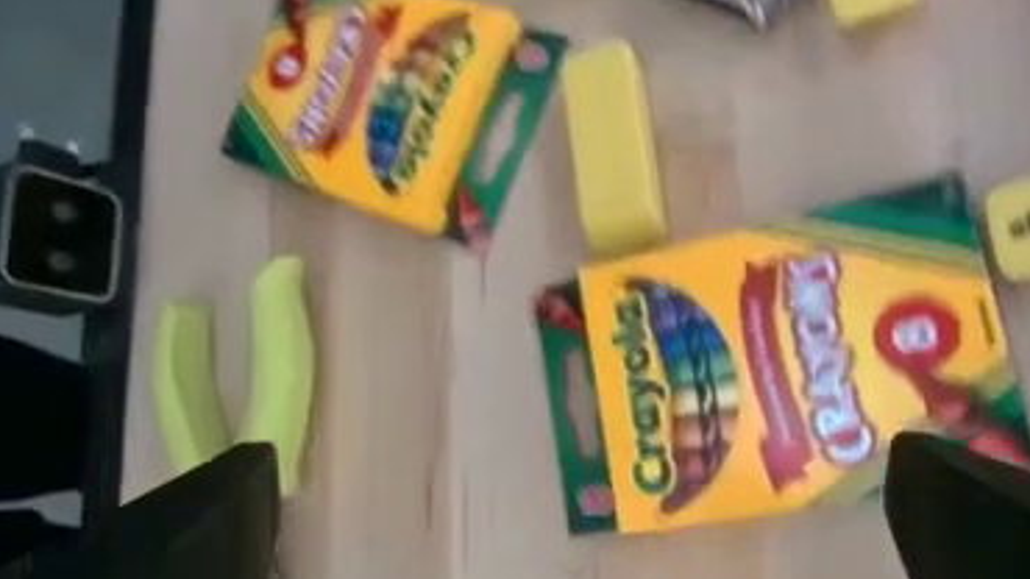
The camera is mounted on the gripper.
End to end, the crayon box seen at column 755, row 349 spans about 11.2 cm.
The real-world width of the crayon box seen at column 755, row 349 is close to 6.7 cm.
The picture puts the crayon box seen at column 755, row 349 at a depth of 21.9 cm.
